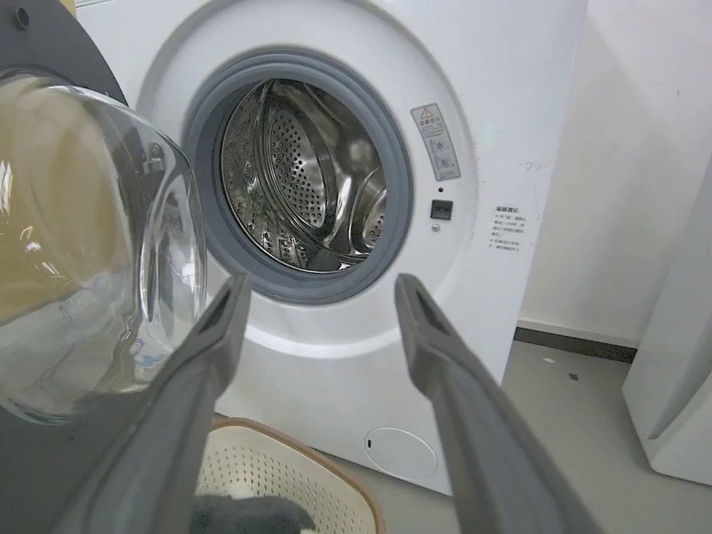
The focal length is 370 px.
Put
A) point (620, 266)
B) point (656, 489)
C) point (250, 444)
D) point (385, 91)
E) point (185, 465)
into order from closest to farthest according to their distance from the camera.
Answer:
point (185, 465)
point (385, 91)
point (250, 444)
point (656, 489)
point (620, 266)

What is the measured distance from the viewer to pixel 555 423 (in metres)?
0.770

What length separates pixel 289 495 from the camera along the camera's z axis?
0.524 metres

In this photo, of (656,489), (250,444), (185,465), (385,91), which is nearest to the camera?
(185,465)

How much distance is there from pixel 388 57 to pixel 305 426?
1.836ft

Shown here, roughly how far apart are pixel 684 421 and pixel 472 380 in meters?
0.752

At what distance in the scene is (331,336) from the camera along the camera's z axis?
543mm

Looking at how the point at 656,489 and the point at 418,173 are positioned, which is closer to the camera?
the point at 418,173

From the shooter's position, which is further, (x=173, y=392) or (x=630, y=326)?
(x=630, y=326)

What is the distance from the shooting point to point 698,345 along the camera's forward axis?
1.922 feet

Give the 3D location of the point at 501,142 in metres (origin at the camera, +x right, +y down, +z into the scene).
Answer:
(0.137, -0.118, 0.360)

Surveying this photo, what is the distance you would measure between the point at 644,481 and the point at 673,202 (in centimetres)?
52.2

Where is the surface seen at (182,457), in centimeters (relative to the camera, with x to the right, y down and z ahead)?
(-3.1, 3.4, 6.2)

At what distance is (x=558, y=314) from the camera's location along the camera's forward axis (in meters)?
0.930

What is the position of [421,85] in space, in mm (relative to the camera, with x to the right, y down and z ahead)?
(65, -183, 375)

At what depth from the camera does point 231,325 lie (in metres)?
0.089

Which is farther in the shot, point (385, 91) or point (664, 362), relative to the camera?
point (664, 362)

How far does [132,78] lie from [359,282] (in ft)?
1.342

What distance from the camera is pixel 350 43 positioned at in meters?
0.377

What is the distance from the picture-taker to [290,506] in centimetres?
46.1

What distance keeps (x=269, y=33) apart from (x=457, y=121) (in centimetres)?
22.9

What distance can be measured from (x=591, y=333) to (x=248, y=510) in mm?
852

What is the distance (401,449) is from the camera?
1.880 feet
